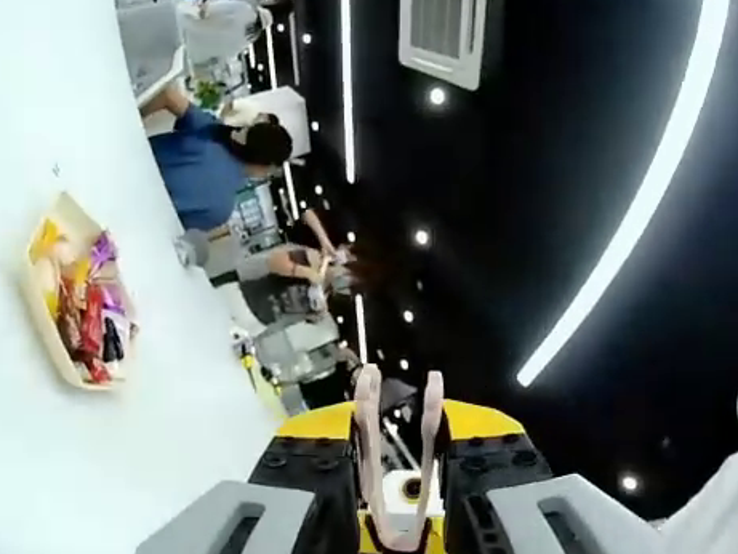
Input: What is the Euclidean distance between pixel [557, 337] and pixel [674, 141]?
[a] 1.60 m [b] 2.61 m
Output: [a] 1.60 m
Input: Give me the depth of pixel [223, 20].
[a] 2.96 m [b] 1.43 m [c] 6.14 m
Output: [b] 1.43 m
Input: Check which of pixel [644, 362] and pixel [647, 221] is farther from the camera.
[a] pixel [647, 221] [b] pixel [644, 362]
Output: [b] pixel [644, 362]
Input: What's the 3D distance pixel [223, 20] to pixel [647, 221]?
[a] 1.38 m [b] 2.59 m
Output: [b] 2.59 m
